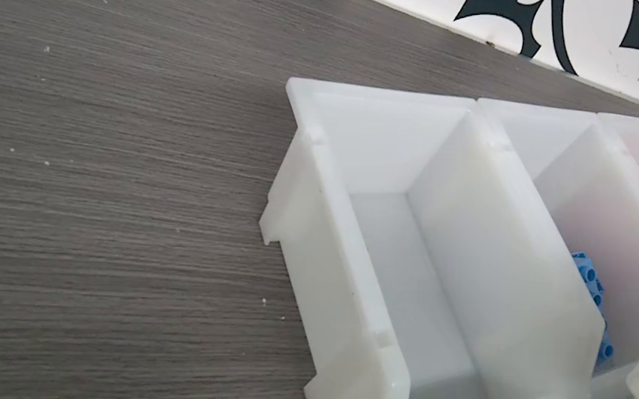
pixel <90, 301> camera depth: 0.234 m.
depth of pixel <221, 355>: 0.239 m.
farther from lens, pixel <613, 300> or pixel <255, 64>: Pixel <255, 64>.
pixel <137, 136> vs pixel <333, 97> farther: Pixel <137, 136>.
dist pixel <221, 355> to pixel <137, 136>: 0.126 m.
